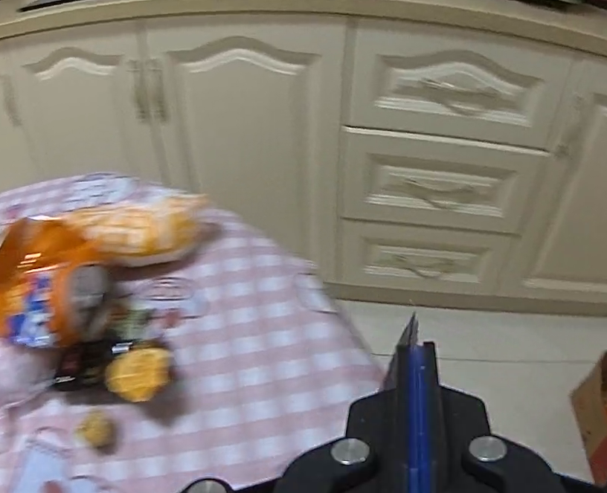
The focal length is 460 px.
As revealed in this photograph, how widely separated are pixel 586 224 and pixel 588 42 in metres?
0.445

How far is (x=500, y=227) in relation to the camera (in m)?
0.946

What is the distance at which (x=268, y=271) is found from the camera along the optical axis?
0.342m

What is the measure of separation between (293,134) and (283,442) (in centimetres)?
71.6

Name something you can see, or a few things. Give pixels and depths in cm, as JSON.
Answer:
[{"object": "pink checked table", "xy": [258, 341], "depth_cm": 29.7}, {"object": "orange bag", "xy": [35, 289], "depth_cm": 27.2}]

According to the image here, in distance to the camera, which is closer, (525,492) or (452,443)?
(525,492)

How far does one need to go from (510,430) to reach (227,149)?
34.94 inches

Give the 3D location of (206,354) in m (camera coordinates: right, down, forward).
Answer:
(-0.066, 0.069, 0.292)

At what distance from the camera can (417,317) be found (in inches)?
46.00

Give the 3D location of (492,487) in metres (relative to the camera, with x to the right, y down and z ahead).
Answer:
(0.032, 0.044, 0.070)

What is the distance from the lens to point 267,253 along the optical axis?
0.357m

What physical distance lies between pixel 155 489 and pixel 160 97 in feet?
2.630

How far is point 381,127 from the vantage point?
83.5 cm

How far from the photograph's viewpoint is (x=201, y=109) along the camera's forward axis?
0.877 m

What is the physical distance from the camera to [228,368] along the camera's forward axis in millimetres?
283

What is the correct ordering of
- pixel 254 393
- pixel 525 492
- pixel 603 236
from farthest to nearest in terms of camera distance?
pixel 603 236, pixel 254 393, pixel 525 492

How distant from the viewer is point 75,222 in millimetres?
309

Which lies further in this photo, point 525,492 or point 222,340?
point 222,340
